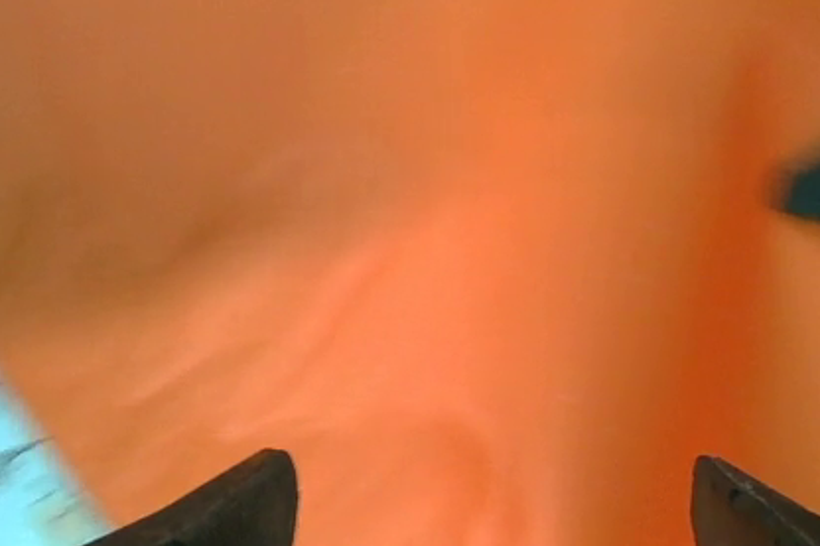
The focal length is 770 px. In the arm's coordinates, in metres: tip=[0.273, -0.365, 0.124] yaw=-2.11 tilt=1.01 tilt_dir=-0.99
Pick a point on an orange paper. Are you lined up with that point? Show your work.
Orange paper: pixel (377, 188)
Where the gripper would land, going straight down: (295, 432)
Gap right in the picture: about 0.026 m
Gap up in the picture: about 0.080 m
Picture right, in the arm's axes = (cos(yaw), sin(yaw)) = (cos(-2.11), sin(-2.11)) = (-0.513, -0.858)
Picture up, in the arm's axes = (-sin(yaw), cos(yaw)) = (0.858, -0.513)
Move = gap right * picture right + gap up * picture up = 0.026 * (-0.513, -0.858) + 0.080 * (0.858, -0.513) = (0.055, -0.063) m
Target = tip + move = (0.273, -0.365) + (0.055, -0.063) = (0.328, -0.428) m
Length of the move = sqrt(0.055^2 + (-0.063)^2) = 0.084 m
Lined up (within 0.02 m)? 0.084 >= 0.02, so no
